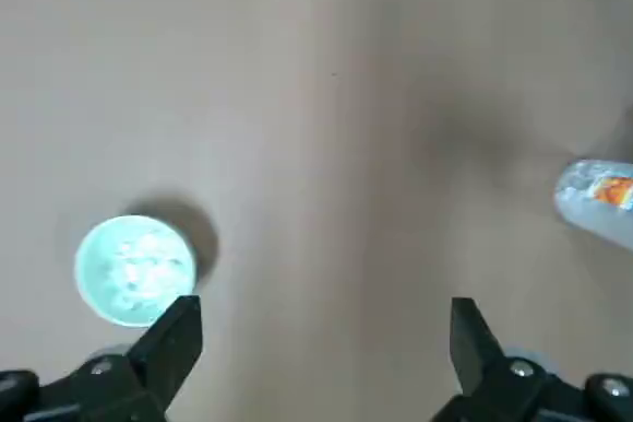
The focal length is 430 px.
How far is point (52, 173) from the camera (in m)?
0.532
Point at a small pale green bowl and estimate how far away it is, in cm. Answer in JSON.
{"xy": [134, 262], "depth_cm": 52.6}
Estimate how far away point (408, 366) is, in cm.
56.7
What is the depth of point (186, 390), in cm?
56.0
